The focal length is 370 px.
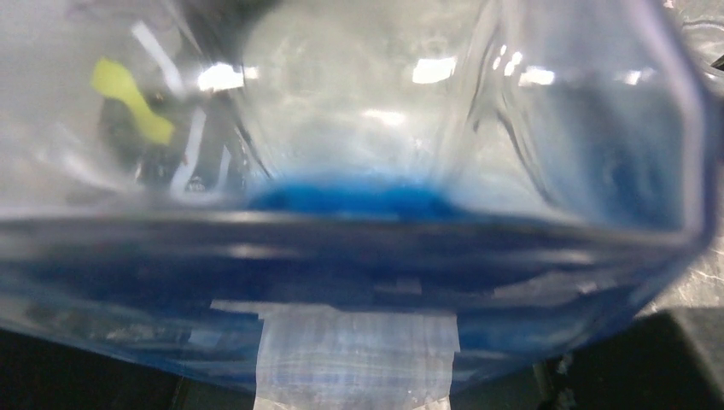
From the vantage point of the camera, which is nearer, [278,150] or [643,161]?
[278,150]

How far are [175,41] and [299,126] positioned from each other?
0.114 m

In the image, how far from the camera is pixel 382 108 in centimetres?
30.0

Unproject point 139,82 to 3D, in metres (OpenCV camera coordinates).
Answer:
(-0.171, -0.090, 0.274)

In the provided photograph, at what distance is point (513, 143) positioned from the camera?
1.037 feet

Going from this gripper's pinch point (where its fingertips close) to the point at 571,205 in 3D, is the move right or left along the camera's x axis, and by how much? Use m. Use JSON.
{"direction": "right", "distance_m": 0.181}

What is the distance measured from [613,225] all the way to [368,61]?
0.828ft

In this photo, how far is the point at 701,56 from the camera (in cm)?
36.8

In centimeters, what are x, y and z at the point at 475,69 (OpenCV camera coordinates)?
(8.9, -11.2, 30.9)

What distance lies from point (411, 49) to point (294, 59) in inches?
3.75

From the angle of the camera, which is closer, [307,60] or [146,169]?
[146,169]

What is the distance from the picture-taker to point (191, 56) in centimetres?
28.3

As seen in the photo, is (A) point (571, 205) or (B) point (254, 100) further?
(A) point (571, 205)

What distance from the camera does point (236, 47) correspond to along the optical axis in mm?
288

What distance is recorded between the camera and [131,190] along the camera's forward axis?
0.255 metres

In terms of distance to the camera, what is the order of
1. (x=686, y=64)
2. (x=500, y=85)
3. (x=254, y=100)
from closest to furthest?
(x=254, y=100), (x=500, y=85), (x=686, y=64)

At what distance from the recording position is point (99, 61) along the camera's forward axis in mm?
269

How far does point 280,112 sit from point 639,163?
12.39 inches

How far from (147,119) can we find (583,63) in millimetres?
369

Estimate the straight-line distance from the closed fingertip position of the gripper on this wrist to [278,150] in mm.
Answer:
154

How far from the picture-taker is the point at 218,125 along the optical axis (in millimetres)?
276

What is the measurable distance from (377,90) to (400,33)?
5.1cm

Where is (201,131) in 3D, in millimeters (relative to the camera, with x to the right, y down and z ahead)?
(-124, -53, 273)

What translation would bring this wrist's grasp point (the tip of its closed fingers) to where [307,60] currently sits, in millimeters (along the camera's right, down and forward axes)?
(-43, -132, 145)

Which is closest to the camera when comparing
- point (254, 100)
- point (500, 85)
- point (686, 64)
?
point (254, 100)

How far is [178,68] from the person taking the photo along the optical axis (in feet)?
0.921
